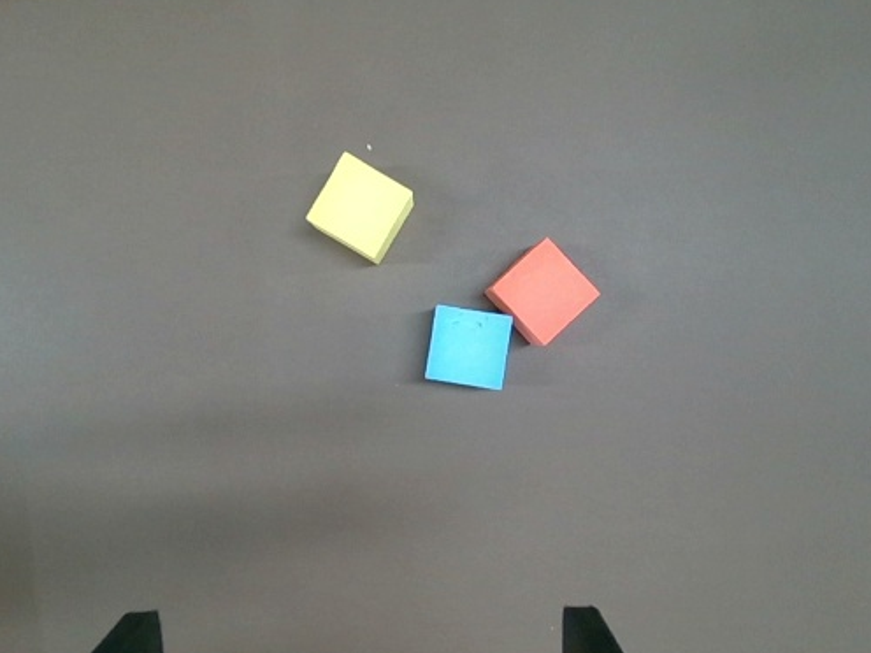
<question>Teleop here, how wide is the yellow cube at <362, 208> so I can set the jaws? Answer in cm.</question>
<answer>Best guess: 6.6cm.</answer>
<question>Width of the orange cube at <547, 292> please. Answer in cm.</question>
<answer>It's about 6.2cm across.</answer>
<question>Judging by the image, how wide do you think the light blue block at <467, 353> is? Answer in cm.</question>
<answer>About 6.0cm, judging by the image.</answer>
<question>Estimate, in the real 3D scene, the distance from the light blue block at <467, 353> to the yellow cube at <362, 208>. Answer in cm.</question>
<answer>Close to 13.9cm.</answer>
